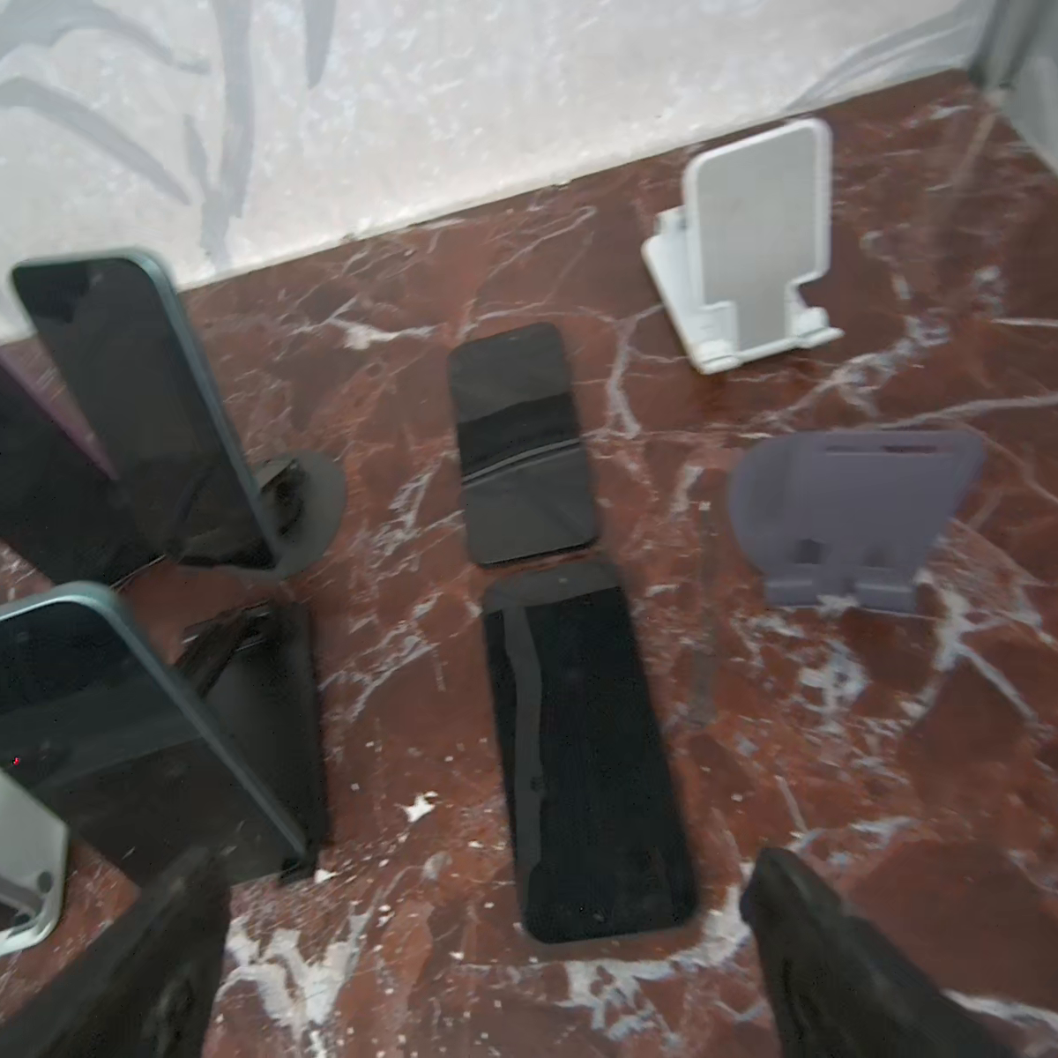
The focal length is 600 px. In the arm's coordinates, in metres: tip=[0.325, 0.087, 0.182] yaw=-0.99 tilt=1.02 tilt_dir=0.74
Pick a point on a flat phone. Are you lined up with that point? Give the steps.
Flat phone: pixel (592, 760)
Where the gripper would land if lowered straight down: (581, 894)
Gap right in the image ≈ 0.008 m
Gap up in the image ≈ 0.047 m
Image right, in the arm's axes = (cos(yaw), sin(yaw)) = (cos(-0.99), sin(-0.99)) = (0.549, -0.836)
Image up, in the arm's axes = (-sin(yaw), cos(yaw)) = (0.836, 0.549)
Move = gap right × image right + gap up × image up = 0.008 × (0.549, -0.836) + 0.047 × (0.836, 0.549) = (0.044, 0.019) m
Goal = tip + move = (0.325, 0.087) + (0.044, 0.019) = (0.369, 0.106) m
Length of the move = √(0.044² + 0.019²) = 0.048 m
Lined up (within 0.02 m)? 0.048 ≥ 0.02, so no
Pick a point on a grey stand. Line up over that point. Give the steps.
Grey stand: pixel (856, 513)
Where the gripper would land if lowered straight down: (581, 894)
Gap right in the image ≈ 0.122 m
Gap up in the image ≈ 0.118 m
Image right, in the arm's axes = (cos(yaw), sin(yaw)) = (cos(-0.99), sin(-0.99)) = (0.549, -0.836)
Image up, in the arm's axes = (-sin(yaw), cos(yaw)) = (0.836, 0.549)
Move = gap right × image right + gap up × image up = 0.122 × (0.549, -0.836) + 0.118 × (0.836, 0.549) = (0.166, -0.037) m
Goal = tip + move = (0.325, 0.087) + (0.166, -0.037) = (0.491, 0.050) m
Length of the move = √(0.166² + (-0.037)²) = 0.170 m
Already lined up (within 0.02 m)? 0.170 ≥ 0.02, so no
